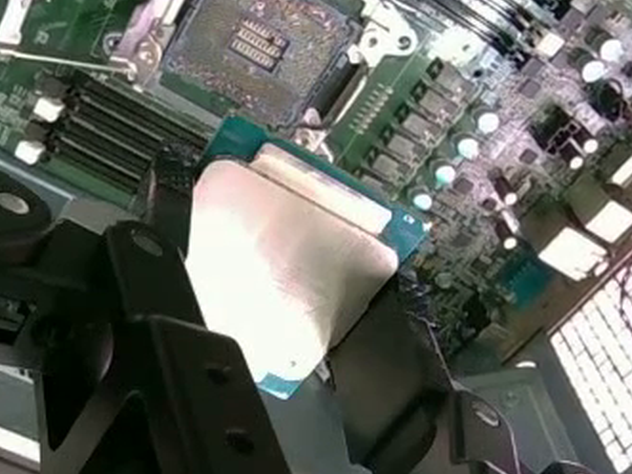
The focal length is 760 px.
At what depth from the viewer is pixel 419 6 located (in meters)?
0.290

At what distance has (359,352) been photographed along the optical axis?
15.1 centimetres

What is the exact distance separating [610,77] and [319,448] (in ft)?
0.590

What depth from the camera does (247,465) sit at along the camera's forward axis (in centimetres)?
7.3

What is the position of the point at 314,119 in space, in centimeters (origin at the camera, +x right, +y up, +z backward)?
(-0.2, 4.6, -30.8)

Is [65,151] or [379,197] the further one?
[65,151]

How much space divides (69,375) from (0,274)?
0.059 feet

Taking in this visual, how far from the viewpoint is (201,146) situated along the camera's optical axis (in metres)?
0.313

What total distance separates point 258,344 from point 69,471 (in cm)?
7.0

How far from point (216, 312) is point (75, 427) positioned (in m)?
0.060

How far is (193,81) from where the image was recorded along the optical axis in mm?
295

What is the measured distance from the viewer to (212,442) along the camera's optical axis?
0.073m

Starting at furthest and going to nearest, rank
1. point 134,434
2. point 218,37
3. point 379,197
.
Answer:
point 218,37
point 379,197
point 134,434

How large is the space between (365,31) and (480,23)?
42 millimetres

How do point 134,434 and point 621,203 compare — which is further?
point 621,203

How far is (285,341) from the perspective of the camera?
157 mm

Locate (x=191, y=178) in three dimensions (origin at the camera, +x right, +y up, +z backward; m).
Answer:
(-0.023, 0.010, -0.138)

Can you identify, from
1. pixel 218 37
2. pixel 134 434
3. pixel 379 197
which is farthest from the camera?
pixel 218 37

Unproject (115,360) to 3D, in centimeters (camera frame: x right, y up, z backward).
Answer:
(-2.4, -1.5, -8.9)

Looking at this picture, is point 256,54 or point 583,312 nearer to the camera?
point 256,54

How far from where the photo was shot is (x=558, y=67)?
0.308 meters

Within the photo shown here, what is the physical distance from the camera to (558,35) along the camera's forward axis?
0.286 metres

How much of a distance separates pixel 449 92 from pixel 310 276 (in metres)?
0.177
